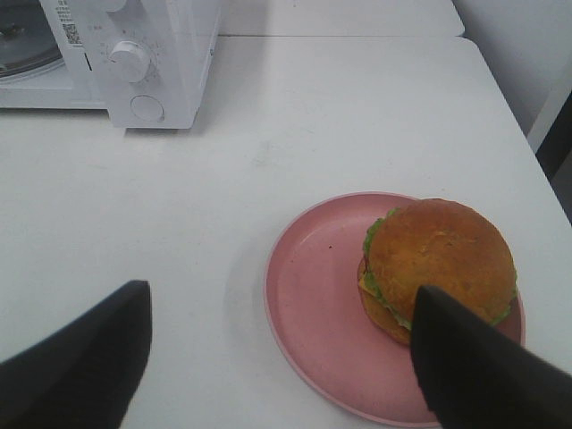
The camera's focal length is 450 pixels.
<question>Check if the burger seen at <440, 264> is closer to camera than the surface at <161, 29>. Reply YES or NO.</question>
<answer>YES</answer>
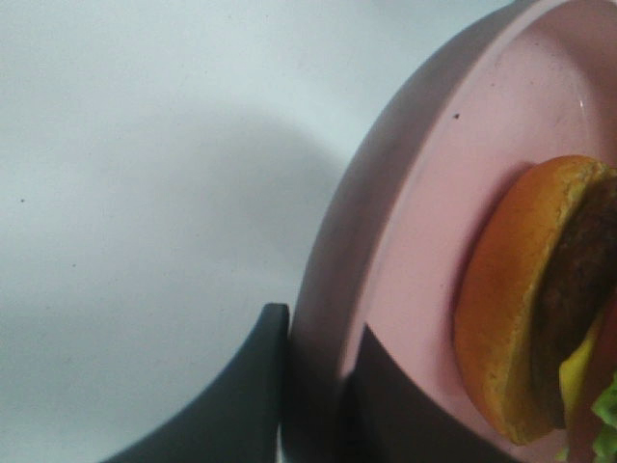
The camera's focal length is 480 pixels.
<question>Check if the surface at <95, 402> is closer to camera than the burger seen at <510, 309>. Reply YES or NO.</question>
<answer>NO</answer>
